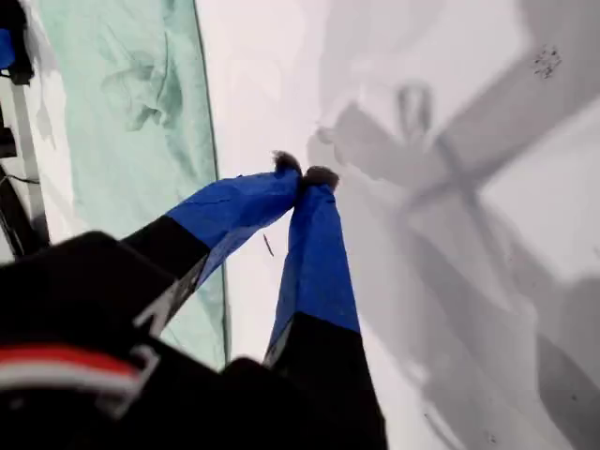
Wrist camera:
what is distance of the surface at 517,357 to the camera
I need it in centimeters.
15.1 cm
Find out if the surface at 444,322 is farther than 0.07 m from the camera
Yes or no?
Yes
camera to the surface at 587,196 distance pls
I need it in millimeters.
122 mm
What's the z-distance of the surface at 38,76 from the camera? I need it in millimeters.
377 mm
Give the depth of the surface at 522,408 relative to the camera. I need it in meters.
0.154 m
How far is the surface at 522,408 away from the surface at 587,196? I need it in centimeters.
7.6 cm
